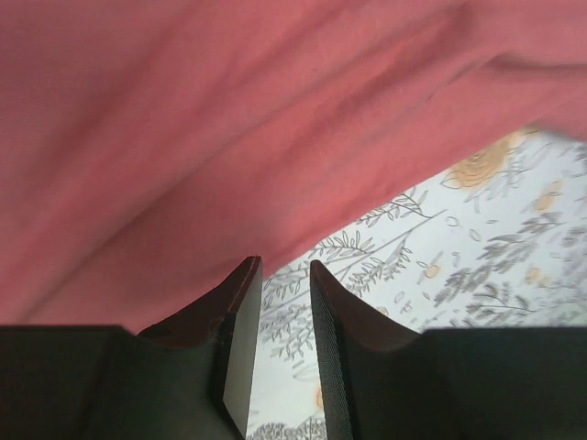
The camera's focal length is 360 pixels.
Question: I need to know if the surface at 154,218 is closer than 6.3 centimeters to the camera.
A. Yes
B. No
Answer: B.

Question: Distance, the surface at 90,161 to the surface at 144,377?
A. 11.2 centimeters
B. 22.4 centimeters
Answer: A.

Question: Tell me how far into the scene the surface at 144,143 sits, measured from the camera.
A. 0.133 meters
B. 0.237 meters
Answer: A.

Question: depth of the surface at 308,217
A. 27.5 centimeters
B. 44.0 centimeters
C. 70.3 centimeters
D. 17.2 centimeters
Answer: D.

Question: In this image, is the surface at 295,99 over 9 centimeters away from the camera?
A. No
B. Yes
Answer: B.

